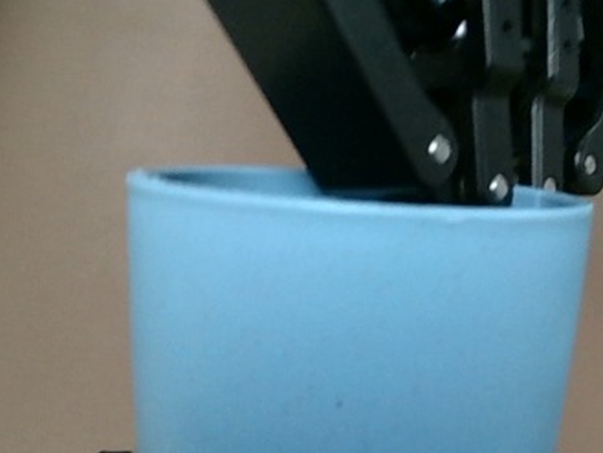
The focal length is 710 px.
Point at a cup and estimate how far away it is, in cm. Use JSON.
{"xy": [349, 360], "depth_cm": 10.2}
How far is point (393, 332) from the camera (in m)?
0.101
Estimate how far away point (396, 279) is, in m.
0.100
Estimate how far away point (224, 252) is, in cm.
10.0
